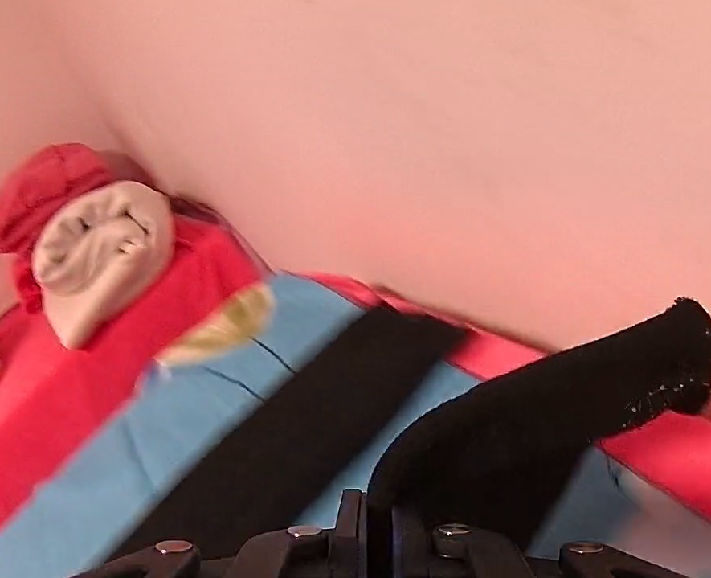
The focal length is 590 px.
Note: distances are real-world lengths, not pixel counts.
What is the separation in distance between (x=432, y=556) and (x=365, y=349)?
286 mm

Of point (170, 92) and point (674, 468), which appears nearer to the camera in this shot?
point (674, 468)

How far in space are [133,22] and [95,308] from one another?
1.407 feet

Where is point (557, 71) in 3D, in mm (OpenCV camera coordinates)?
(90, -101, 253)

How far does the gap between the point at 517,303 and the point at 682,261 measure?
0.503 feet

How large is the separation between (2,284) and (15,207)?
0.30m

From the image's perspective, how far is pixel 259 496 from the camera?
310 millimetres

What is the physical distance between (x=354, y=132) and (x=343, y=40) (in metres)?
0.08

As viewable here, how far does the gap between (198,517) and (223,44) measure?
0.43 m

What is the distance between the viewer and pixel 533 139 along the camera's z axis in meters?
0.30

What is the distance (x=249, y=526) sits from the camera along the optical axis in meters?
0.30

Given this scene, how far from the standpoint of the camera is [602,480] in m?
0.23

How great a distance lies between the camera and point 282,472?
318 millimetres

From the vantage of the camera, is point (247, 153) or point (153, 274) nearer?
point (247, 153)

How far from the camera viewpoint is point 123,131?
1.31 meters

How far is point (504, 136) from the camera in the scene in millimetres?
313

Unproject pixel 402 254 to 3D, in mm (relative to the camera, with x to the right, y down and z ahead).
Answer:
(39, -29, 508)

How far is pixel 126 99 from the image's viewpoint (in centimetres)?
108.3

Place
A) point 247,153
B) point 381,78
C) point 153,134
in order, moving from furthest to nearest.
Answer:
point 153,134
point 247,153
point 381,78

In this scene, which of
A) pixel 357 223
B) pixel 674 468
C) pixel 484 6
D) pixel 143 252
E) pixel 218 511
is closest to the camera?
pixel 674 468

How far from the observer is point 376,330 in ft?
1.26

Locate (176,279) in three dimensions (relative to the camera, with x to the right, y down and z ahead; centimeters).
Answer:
(-28.4, -1.9, 93.6)

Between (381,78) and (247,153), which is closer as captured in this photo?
(381,78)
